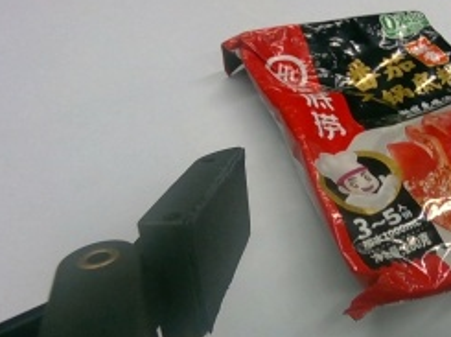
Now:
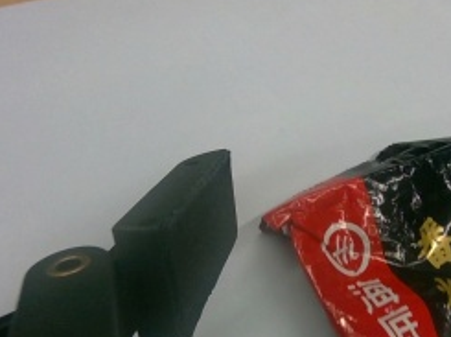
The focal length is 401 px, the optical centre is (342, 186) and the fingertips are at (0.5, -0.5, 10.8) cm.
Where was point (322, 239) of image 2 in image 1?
[266, 62]
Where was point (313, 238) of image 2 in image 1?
[259, 58]
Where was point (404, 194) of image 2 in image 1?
[335, 40]
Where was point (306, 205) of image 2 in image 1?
[252, 34]
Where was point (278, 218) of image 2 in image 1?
[231, 42]
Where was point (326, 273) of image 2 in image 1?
[271, 81]
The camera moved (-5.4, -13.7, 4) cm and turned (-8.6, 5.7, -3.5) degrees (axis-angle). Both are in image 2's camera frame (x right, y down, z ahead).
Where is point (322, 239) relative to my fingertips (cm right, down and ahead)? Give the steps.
In image 1: (266, 62)
Lens distortion: small
Corrected for the turn = (266, 62) rotated by (8.6, -5.7, 3.5) degrees = (228, -18)
Shift in y = -18 - 239 = -257 px
Pixels from centre = -18 - 186 = -204 px
Depth = (focal length * move down - pixels from centre * move ahead) / shift = (401 * (-13.7) - (-204) * 4) / (-257) = (-5493.7 - (-816)) / (-257) = -4677.7 / (-257) = 18.2 cm
Right of the camera = (x - centre x) * depth / focal length = (322 - 342) * 18.2 / 401 = -0.9 cm
Down from the camera = (y - centre y) * depth / focal length = (239 - 186) * 18.2 / 401 = 2.4 cm
Offset = (right, down, depth) - fingertips = (-0.9, 2.4, 18.2) - (0.5, -0.5, 10.8) = (-1.4, 2.9, 7.4) cm
Would the fingertips close on that exact spot? no
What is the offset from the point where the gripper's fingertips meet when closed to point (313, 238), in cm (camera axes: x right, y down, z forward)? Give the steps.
In image 1: (259, 58)
Lens distortion: small
Corrected for the turn = (259, 58) rotated by (8.6, -5.7, 3.5) degrees = (220, -23)
Shift in y = -23 - 238 = -261 px
Pixels from centre = -23 - 186 = -209 px
Depth = (focal length * move down - pixels from centre * move ahead) / shift = (401 * (-13.7) - (-209) * 4) / (-261) = (-5493.7 - (-836)) / (-261) = -4657.7 / (-261) = 17.8 cm
Right of the camera = (x - centre x) * depth / focal length = (313 - 342) * 17.8 / 401 = -1.3 cm
Down from the camera = (y - centre y) * depth / focal length = (238 - 186) * 17.8 / 401 = 2.3 cm
Offset = (right, down, depth) - fingertips = (-1.3, 2.3, 17.8) - (0.5, -0.5, 10.8) = (-1.8, 2.8, 7.0) cm
Would the fingertips close on that exact spot? no
